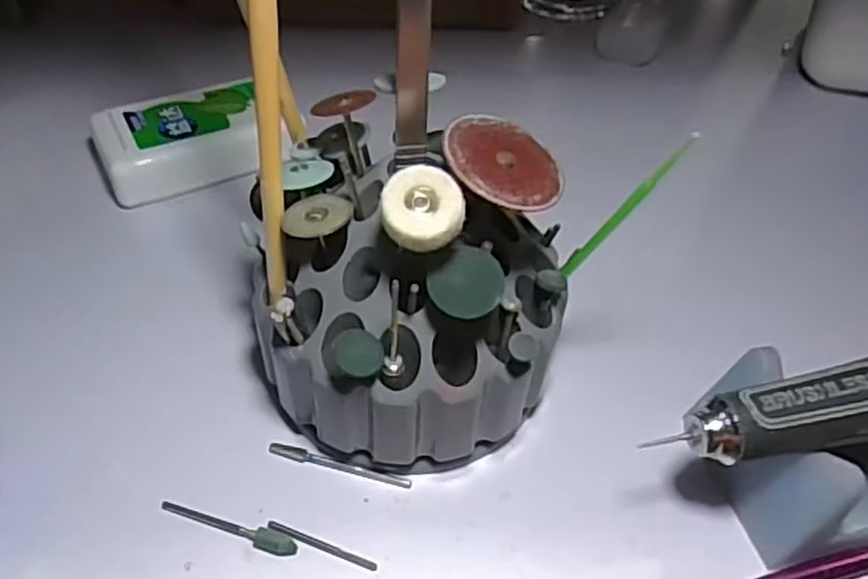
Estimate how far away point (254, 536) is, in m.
0.231
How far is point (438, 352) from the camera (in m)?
0.193
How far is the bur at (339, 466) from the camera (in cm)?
24.8
